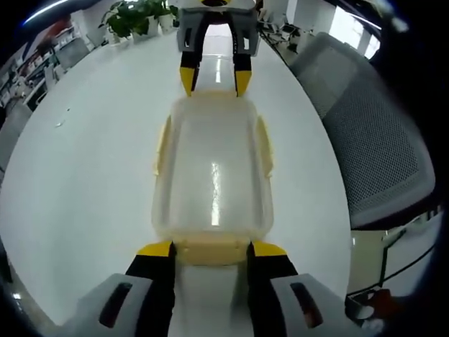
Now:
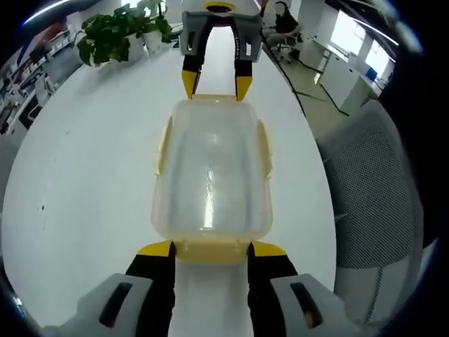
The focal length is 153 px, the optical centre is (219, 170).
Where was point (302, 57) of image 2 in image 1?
[300, 50]
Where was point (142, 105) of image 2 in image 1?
[163, 50]
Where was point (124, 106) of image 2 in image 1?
[149, 52]
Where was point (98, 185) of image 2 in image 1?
[129, 78]
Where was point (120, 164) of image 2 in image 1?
[148, 68]
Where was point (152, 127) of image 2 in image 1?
[171, 55]
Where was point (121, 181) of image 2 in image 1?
[149, 72]
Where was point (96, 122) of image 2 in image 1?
[126, 61]
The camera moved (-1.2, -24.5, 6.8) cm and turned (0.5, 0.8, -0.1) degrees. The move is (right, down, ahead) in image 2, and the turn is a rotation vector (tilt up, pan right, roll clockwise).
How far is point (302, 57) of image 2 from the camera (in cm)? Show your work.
Match in image 1: (300, 50)
Lens distortion: too large to triangulate
Depth ≈ 231.9 cm
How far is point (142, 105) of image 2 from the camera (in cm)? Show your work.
Match in image 1: (163, 50)
Lens distortion: too large to triangulate
Depth ≈ 29.5 cm
